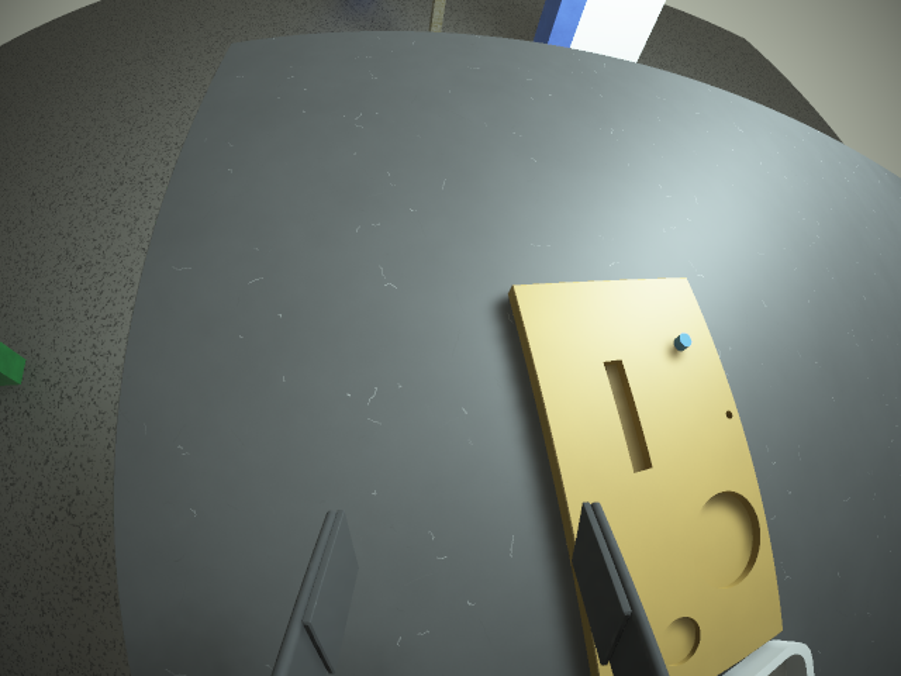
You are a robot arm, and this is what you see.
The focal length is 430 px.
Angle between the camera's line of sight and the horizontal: 63°
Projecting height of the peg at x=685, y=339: 0.6 cm
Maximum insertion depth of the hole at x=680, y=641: 0.4 cm
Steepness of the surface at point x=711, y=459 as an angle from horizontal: 0°
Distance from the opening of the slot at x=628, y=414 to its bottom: 0.6 cm
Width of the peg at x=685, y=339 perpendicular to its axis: 0.8 cm
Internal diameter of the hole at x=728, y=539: 5.0 cm
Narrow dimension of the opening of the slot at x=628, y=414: 1.1 cm
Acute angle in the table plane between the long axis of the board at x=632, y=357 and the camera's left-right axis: 80°
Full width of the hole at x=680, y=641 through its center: 2.5 cm
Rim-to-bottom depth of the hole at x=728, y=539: 0.6 cm
